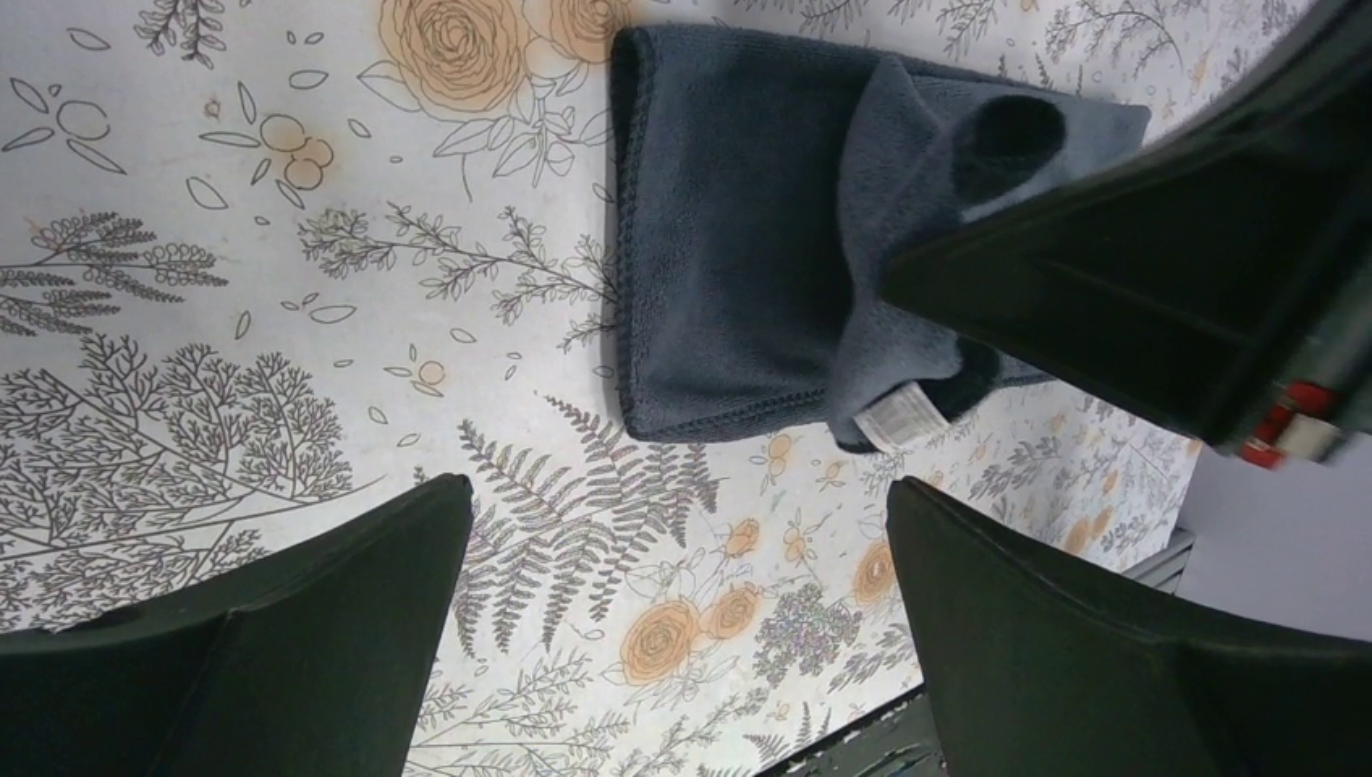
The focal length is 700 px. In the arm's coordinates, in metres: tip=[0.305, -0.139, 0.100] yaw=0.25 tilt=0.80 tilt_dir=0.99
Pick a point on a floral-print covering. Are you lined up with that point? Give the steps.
Floral-print covering: pixel (306, 198)
Going straight down, the gripper lands at: (503, 372)
Error right in the picture ≈ -0.047 m
Error up in the picture ≈ 0.055 m
Picture right, in the arm's axes = (cos(yaw), sin(yaw)) = (cos(0.25), sin(0.25)) = (0.969, 0.247)
Picture up, in the arm's axes = (-sin(yaw), cos(yaw)) = (-0.247, 0.969)
Move = error right × picture right + error up × picture up = -0.047 × (0.969, 0.247) + 0.055 × (-0.247, 0.969) = (-0.059, 0.042) m
Target = tip + move = (0.305, -0.139) + (-0.059, 0.042) = (0.246, -0.097) m
Distance to move = √((-0.059)² + 0.042²) = 0.072 m
Lined up (within 0.02 m)? 0.072 ≥ 0.02, so no
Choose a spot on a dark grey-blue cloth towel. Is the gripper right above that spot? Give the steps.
Dark grey-blue cloth towel: pixel (813, 152)
Going straight down, the gripper lands at: (503, 372)
Error right in the picture ≈ 0.125 m
Error up in the picture ≈ 0.063 m
Picture right, in the arm's axes = (cos(yaw), sin(yaw)) = (cos(0.25), sin(0.25)) = (0.969, 0.247)
Picture up, in the arm's axes = (-sin(yaw), cos(yaw)) = (-0.247, 0.969)
Move = error right × picture right + error up × picture up = 0.125 × (0.969, 0.247) + 0.063 × (-0.247, 0.969) = (0.106, 0.092) m
Target = tip + move = (0.305, -0.139) + (0.106, 0.092) = (0.411, -0.047) m
Distance to move = √(0.106² + 0.092²) = 0.140 m
Lined up (within 0.02 m)? 0.140 ≥ 0.02, so no
